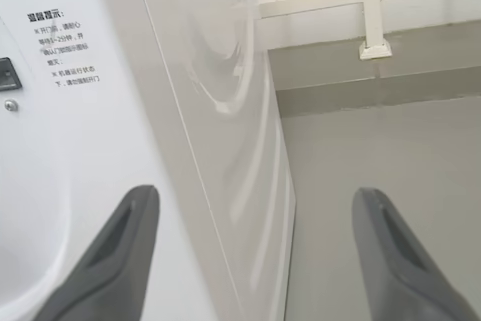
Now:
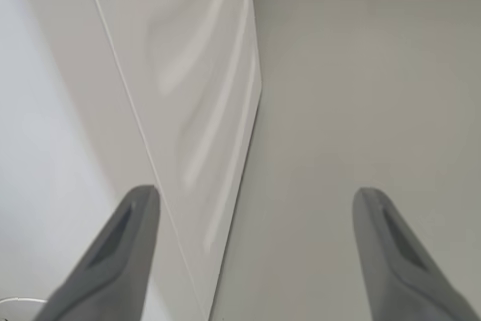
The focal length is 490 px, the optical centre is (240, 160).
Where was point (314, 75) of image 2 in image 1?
[340, 186]
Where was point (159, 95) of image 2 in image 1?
[232, 223]
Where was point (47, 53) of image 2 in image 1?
[177, 209]
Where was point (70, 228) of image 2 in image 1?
out of view
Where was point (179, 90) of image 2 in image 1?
[243, 216]
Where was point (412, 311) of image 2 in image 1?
on the gripper
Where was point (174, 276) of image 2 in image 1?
out of view
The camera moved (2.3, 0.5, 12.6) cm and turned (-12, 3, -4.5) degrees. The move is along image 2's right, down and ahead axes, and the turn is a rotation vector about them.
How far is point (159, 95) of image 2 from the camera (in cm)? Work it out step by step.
In image 1: (232, 223)
Lens distortion: small
Without the rotation = (232, 223) rotated by (12, -3, 4.5) degrees = (205, 118)
Parallax in x = 205 - 159 = 46 px
Pixels from centre = 205 - 240 = -35 px
Depth = (focal length * move right - pixels from centre * move ahead) / parallax = (490 * 2.3 - (-35) * 12.6) / 46 = (1127 - (-441)) / 46 = 1568 / 46 = 34.1 cm
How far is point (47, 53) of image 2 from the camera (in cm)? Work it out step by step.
In image 1: (177, 209)
Lens distortion: small
Without the rotation = (177, 209) rotated by (12, -3, 4.5) degrees = (151, 100)
Parallax in x = 151 - 47 = 104 px
Pixels from centre = 151 - 240 = -89 px
Depth = (focal length * move right - pixels from centre * move ahead) / parallax = (490 * 2.3 - (-89) * 12.6) / 104 = (1127 - (-1121.4)) / 104 = 2248.4 / 104 = 21.6 cm
